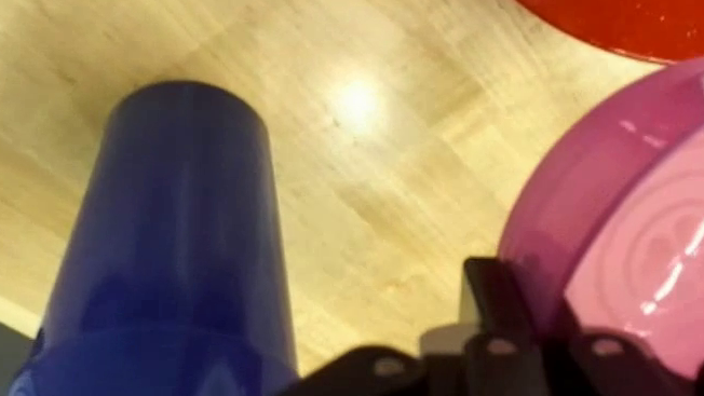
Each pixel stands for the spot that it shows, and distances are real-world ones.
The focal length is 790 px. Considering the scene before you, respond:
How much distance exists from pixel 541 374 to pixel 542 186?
0.056 meters

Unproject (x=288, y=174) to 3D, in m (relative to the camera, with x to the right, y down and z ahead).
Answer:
(-0.027, -0.010, 0.342)

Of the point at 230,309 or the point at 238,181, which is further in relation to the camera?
the point at 238,181

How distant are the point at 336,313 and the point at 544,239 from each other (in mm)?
267

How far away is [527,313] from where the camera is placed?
0.475 feet

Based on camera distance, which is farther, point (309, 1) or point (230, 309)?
point (309, 1)

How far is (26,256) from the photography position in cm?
36.2

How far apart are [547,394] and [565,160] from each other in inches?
2.54

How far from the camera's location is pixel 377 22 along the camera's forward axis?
11.56 inches

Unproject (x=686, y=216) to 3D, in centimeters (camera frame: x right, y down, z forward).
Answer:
(8.1, 0.4, 19.1)

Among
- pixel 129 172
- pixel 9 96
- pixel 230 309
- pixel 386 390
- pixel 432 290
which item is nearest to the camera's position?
pixel 386 390

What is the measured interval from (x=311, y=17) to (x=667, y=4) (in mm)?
124

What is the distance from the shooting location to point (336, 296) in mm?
401

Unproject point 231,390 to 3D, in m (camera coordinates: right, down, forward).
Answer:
(-0.031, 0.050, 0.204)

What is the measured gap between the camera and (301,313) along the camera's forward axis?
16.07 inches

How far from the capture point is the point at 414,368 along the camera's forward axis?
11.9cm

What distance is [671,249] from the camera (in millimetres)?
195

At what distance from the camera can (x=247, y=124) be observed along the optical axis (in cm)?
30.3

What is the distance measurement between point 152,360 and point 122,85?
138mm

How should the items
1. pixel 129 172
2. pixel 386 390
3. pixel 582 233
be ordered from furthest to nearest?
pixel 129 172 → pixel 582 233 → pixel 386 390

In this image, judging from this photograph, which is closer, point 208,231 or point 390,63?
point 208,231

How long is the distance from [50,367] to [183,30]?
5.34 inches

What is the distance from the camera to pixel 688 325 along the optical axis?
0.205 metres
